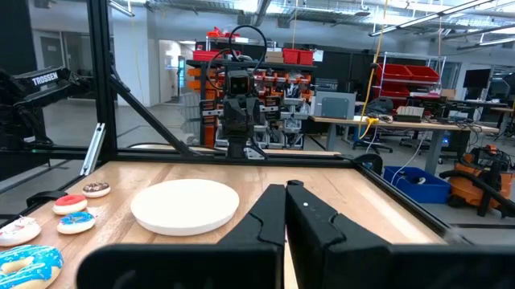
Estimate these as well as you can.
left or right the blue-sprinkled donut located at (40, 258): left
range to the blue-sprinkled donut located at (40, 258): 12.0 in
